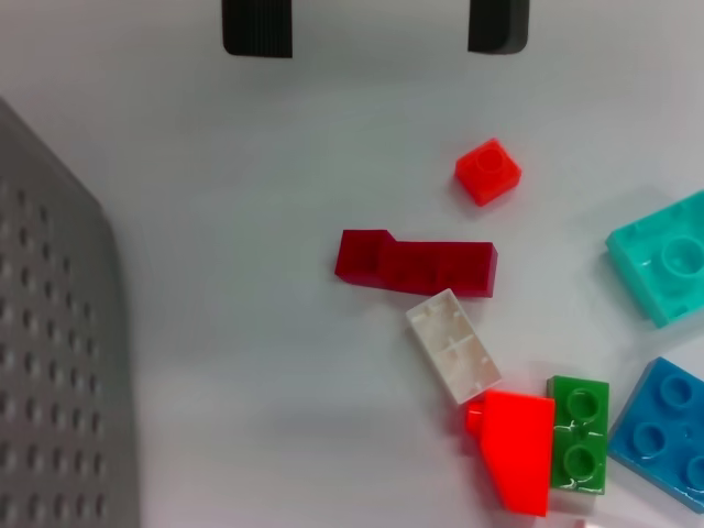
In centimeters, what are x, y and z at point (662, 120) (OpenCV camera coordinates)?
(10.6, -4.9, 22.6)

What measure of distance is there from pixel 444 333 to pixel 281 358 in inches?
2.07

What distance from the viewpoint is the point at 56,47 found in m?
0.259

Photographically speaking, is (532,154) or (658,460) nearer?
(658,460)

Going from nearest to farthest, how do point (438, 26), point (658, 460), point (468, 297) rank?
1. point (658, 460)
2. point (468, 297)
3. point (438, 26)

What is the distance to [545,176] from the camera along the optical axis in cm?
22.4

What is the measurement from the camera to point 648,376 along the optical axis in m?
0.194

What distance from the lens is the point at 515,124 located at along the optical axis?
231 mm

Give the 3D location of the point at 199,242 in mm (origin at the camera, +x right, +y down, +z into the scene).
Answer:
(-49, -9, 228)

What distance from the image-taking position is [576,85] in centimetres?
23.3

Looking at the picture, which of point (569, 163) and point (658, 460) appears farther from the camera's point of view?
point (569, 163)

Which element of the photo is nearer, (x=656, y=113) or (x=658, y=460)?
(x=658, y=460)

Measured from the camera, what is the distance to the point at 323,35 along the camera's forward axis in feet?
0.819

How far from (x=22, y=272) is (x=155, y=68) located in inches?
4.87

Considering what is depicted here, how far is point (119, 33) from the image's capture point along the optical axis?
0.848ft

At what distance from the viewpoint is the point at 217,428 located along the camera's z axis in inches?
8.18

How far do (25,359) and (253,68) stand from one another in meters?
0.142

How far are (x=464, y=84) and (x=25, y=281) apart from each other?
0.157 meters

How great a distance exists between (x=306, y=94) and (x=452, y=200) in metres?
0.067

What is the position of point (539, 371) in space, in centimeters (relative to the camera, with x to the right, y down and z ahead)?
(5.9, 3.1, 20.5)

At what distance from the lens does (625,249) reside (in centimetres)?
20.3

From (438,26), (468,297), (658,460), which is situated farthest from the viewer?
(438,26)

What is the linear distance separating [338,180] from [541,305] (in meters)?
0.079
